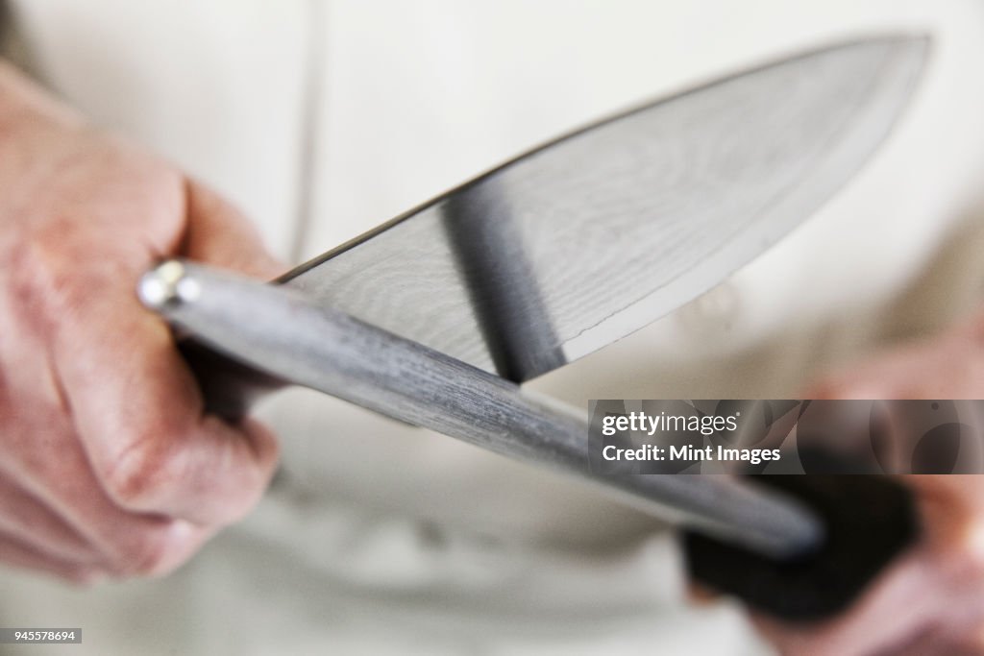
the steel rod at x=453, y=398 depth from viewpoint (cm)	27
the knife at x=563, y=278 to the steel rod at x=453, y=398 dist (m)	0.04
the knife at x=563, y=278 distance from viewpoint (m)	0.29
